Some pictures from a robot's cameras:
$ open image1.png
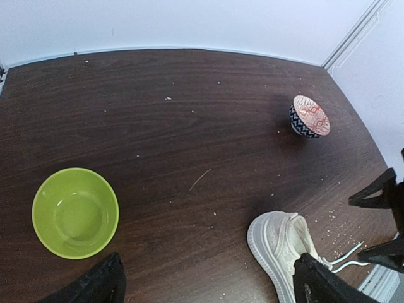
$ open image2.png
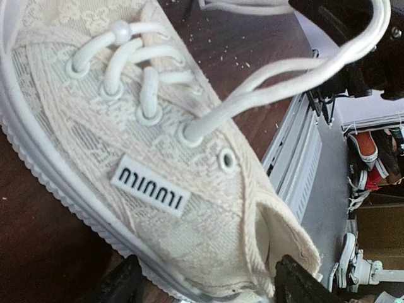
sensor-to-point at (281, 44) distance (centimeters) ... 32.5
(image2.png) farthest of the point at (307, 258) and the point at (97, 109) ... point at (307, 258)
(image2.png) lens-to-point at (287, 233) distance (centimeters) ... 9.9
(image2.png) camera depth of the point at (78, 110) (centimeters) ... 5.9
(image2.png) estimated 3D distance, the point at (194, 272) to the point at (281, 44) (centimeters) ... 37.5
